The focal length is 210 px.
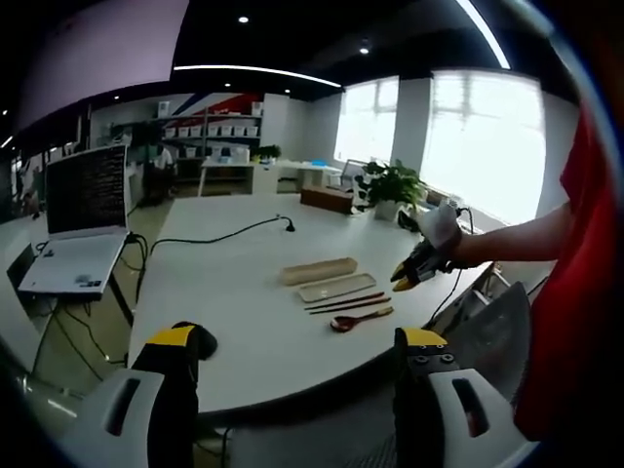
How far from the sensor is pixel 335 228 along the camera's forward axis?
94.0 cm

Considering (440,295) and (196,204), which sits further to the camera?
(196,204)

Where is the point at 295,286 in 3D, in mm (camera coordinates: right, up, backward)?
(-29, -129, -528)

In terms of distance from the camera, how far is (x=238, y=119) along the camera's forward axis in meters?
5.245

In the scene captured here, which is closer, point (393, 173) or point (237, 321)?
point (237, 321)

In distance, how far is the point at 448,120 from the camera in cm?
210.5

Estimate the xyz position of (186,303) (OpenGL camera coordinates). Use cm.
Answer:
(-28.0, -15.6, -40.5)

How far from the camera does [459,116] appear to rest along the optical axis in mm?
1920

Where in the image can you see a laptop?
(83, 224)

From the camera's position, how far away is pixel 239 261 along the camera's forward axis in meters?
0.599

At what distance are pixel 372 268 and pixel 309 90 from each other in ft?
22.048

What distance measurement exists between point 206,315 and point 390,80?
4.593 m

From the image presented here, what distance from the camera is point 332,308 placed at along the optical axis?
465mm

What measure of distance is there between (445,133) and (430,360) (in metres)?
3.303

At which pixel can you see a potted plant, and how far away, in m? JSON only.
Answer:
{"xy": [390, 190], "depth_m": 1.159}

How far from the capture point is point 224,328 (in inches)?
14.52

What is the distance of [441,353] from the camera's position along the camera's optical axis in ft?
0.234

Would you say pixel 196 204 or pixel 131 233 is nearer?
pixel 131 233

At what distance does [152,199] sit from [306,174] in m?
3.646
